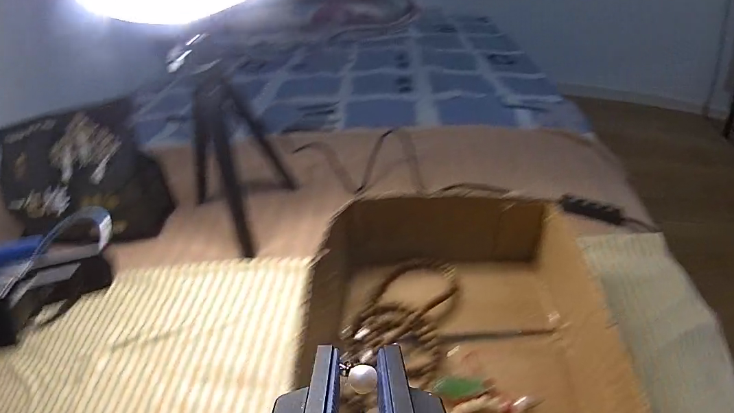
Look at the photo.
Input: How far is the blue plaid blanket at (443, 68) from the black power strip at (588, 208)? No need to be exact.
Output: 0.54 m
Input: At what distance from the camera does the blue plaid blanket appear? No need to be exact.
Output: 0.80 m
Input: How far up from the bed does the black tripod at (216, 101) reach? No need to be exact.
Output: 0.15 m
